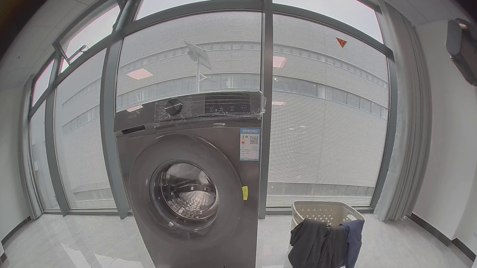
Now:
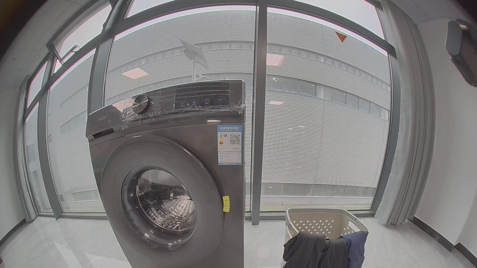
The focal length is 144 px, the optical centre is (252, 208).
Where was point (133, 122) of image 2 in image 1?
[165, 121]
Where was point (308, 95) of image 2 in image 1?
[309, 95]
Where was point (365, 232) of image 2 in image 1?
[362, 221]
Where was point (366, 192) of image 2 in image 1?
[367, 192]
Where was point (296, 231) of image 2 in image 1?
[302, 218]
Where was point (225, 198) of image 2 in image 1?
[244, 188]
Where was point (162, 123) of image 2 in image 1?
[193, 124]
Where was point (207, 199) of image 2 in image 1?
[229, 189]
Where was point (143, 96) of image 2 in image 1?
[175, 99]
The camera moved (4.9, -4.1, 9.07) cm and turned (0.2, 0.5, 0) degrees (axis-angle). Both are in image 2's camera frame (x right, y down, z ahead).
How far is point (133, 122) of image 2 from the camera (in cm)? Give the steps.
In image 1: (165, 121)
Lens distortion: too large to triangulate
Estimated depth ~ 30.6 cm
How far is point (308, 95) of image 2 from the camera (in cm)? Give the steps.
In image 1: (309, 95)
Lens distortion: too large to triangulate
Estimated depth ~ 94.6 cm
